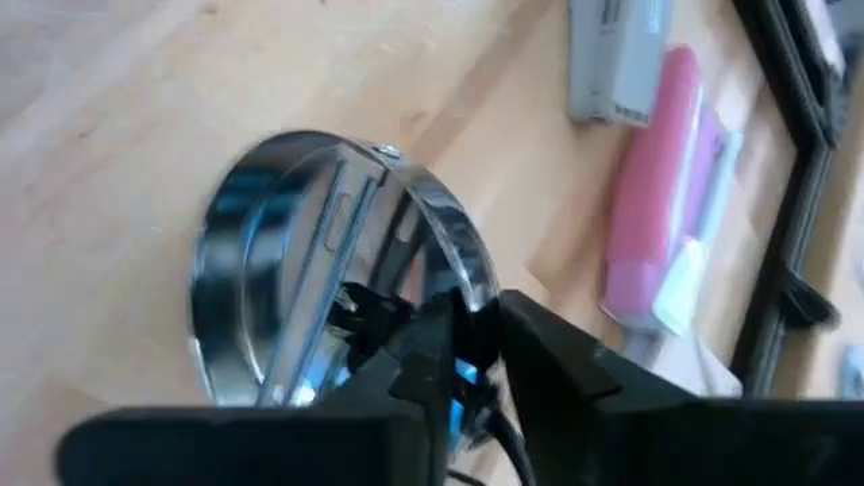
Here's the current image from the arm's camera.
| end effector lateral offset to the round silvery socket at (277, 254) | left: 62 mm |
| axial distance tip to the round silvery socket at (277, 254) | 38 mm |
